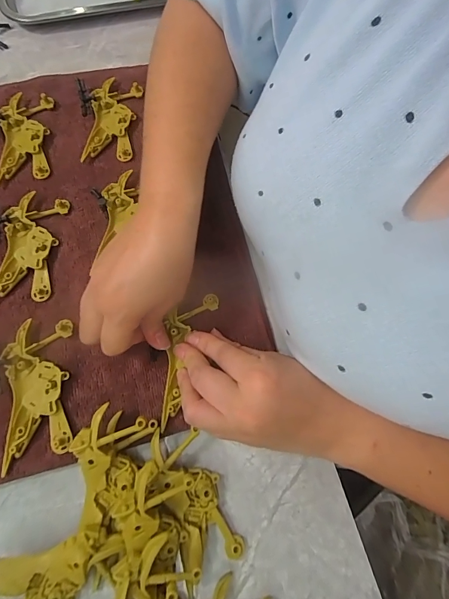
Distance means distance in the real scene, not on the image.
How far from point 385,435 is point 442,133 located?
19.8 cm

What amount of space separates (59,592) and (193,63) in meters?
0.388

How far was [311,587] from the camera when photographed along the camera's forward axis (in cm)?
28.2

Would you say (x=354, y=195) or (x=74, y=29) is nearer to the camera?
(x=354, y=195)

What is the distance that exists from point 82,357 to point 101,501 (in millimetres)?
102

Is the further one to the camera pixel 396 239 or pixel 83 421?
pixel 83 421

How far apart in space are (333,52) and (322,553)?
338 millimetres

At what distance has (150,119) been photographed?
0.819 ft

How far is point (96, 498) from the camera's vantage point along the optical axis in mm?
268

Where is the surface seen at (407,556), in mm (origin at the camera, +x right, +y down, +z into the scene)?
(345, 468, 742)

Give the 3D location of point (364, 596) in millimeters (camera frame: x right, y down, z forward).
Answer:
(97, 200, 278)

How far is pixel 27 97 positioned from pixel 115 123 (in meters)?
0.106

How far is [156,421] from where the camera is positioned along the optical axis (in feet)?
0.935

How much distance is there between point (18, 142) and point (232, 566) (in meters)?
0.413

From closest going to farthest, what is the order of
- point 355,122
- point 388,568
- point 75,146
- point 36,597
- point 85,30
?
point 355,122, point 36,597, point 75,146, point 85,30, point 388,568

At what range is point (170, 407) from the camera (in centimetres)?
28.7

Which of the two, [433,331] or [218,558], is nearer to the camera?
[433,331]

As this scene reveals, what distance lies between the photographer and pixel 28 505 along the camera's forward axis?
0.919 ft

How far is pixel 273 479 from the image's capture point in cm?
29.4

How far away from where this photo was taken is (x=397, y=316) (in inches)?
7.49

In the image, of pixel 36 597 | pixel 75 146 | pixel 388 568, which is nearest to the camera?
pixel 36 597

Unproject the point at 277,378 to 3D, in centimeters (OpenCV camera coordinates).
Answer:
(3.5, 4.8, 23.8)

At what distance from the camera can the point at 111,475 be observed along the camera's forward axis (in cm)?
26.7
